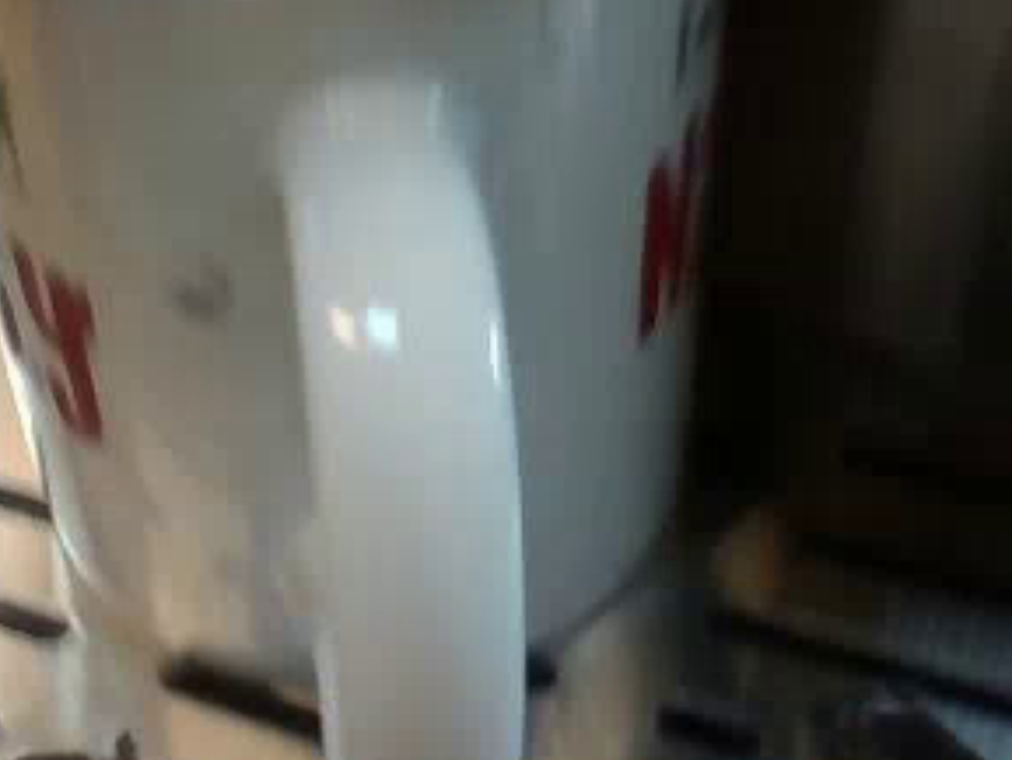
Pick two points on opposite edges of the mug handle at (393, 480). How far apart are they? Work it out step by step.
Real size: about 1.5 cm
Opposite edges: (316, 486), (515, 471)
Size in the image = sqrt((515 - 316)^2 + (486 - 471)^2) = 200 px
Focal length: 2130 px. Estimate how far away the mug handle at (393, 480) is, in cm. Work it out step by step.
Depth = focal length * real size / size in the image = 2130 * 1.5 / 200 = 16.0 cm
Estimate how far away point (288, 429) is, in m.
0.21
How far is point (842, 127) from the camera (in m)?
0.26
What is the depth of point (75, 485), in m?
0.24
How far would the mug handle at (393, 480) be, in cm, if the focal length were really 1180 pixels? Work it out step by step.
Depth = focal length * real size / size in the image = 1180 * 1.5 / 200 = 8.8 cm
